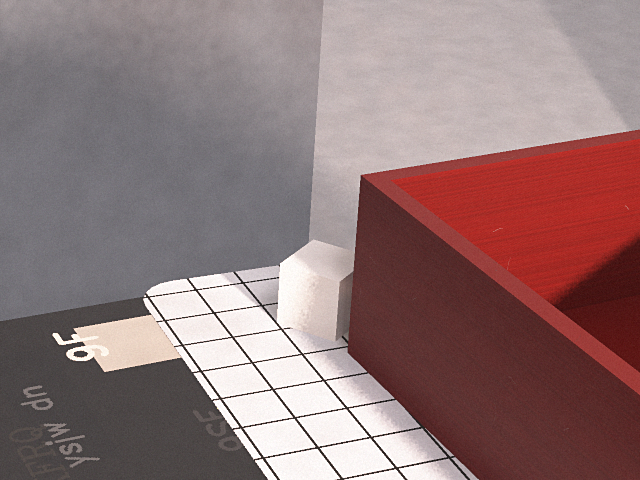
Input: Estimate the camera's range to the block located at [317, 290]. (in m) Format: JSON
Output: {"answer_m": 0.67}
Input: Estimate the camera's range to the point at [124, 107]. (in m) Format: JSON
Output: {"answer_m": 2.33}
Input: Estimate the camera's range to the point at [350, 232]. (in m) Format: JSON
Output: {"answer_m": 2.83}
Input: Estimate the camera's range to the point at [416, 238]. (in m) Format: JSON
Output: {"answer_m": 0.60}
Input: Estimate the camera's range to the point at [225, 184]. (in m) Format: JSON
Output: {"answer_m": 2.45}
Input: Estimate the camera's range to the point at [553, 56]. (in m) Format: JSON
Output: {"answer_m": 3.67}
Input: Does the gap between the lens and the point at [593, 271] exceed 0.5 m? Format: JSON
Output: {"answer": true}
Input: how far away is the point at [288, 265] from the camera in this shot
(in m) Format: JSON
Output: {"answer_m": 0.67}
